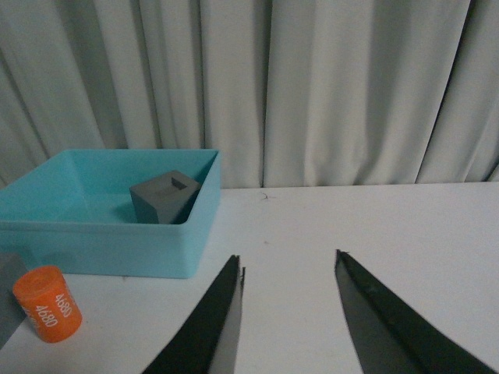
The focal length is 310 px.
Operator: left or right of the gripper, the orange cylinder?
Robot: left
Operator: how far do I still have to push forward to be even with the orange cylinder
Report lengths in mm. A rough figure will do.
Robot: ~154 millimetres
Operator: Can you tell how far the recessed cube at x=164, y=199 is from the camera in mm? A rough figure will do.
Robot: ~479 millimetres
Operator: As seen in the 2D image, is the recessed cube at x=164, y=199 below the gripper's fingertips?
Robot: no
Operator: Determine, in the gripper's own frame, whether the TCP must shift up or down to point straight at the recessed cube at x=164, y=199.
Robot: down
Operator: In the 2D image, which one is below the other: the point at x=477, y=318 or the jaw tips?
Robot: the point at x=477, y=318
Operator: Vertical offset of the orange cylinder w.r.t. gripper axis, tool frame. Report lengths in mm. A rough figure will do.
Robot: 189 millimetres down
